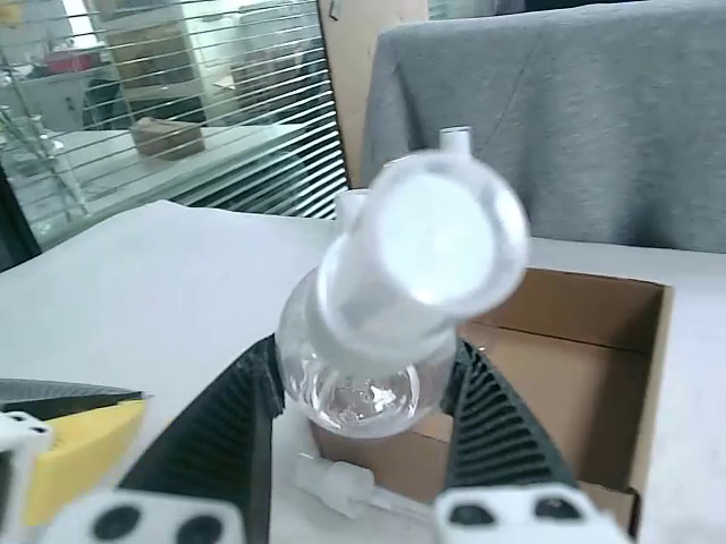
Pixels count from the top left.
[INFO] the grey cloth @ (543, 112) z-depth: 0.431 metres.
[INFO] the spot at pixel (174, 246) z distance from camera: 0.581 metres.
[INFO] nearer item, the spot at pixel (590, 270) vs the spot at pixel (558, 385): The spot at pixel (558, 385).
